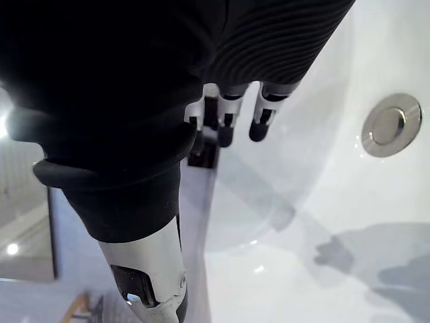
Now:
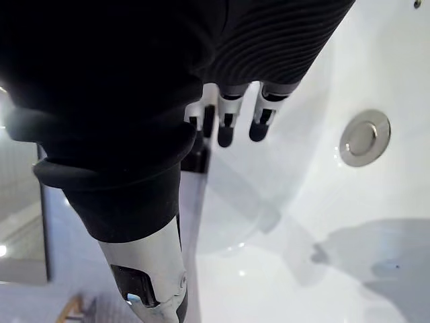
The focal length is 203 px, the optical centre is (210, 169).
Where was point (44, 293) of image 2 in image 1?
[52, 291]
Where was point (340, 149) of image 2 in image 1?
[362, 138]
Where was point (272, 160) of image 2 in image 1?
[285, 153]
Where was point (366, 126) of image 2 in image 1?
[393, 112]
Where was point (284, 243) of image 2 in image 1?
[300, 240]
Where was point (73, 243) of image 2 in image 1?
[80, 241]
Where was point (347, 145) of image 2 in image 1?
[370, 133]
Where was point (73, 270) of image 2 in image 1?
[80, 268]
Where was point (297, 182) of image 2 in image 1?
[314, 175]
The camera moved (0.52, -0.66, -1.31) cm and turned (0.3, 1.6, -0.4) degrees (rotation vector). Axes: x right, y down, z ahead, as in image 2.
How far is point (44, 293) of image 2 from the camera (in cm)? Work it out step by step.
Same point in image 1: (52, 291)
Lens distortion: small
With the camera's turn undone = (52, 291) rotated by (-0.3, -1.6, 0.4) degrees = (41, 294)
Disparity in x = 41 - 44 = -3 px, too small to triangulate
Estimated depth ≈ 43.7 cm
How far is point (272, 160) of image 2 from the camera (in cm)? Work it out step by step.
Same point in image 1: (285, 153)
Lens distortion: small
With the camera's turn undone = (285, 153) rotated by (-0.3, -1.6, 0.4) degrees = (279, 155)
Disparity in x = 279 - 272 = 7 px, too small to triangulate
Estimated depth ≈ 27.7 cm
